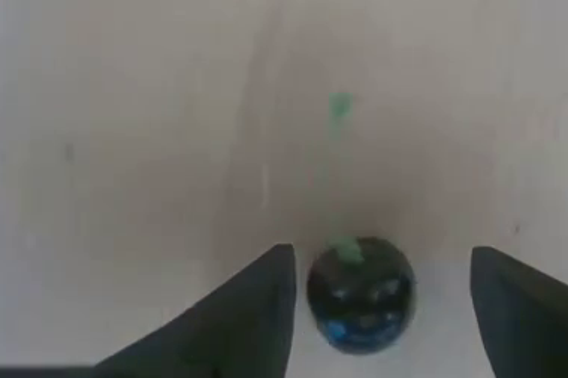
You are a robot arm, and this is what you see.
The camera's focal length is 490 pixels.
the small dark round toy berry - width	0.9 inches
the small dark round toy berry distance to camera	4.0 inches
